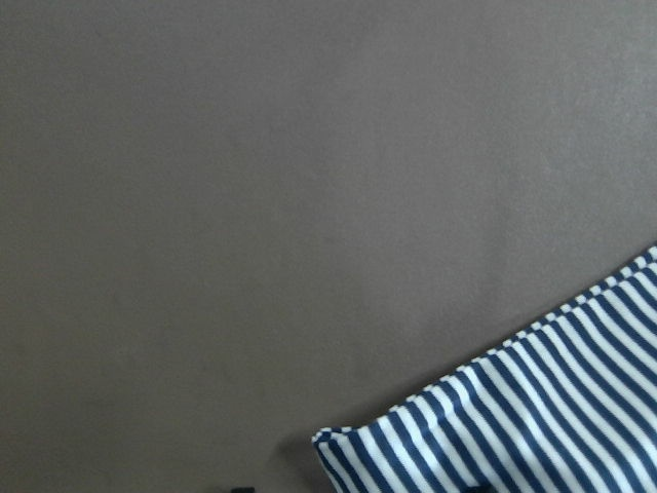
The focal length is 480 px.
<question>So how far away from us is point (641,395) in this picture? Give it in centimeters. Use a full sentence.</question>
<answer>The camera sees point (641,395) at a depth of 15.7 centimetres.</answer>
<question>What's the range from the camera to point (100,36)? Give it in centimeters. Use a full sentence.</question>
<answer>Point (100,36) sits 16.9 centimetres from the camera.</answer>
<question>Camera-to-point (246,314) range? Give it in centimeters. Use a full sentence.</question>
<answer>The distance from the camera to point (246,314) is 16.1 centimetres.</answer>
